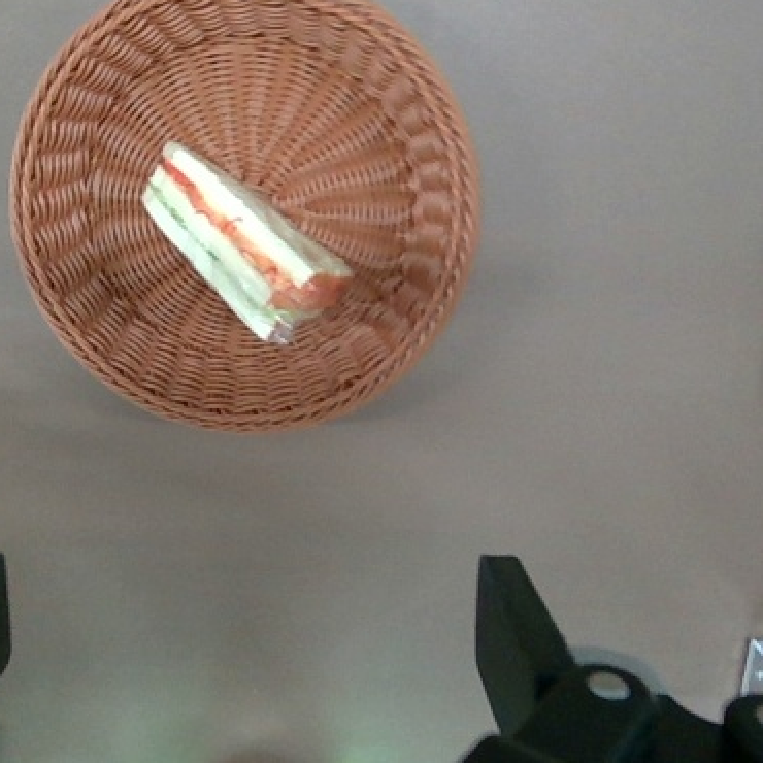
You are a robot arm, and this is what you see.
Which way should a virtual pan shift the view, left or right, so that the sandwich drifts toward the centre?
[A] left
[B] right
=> [A] left
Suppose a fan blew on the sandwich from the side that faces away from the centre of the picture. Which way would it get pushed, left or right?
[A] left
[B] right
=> [B] right
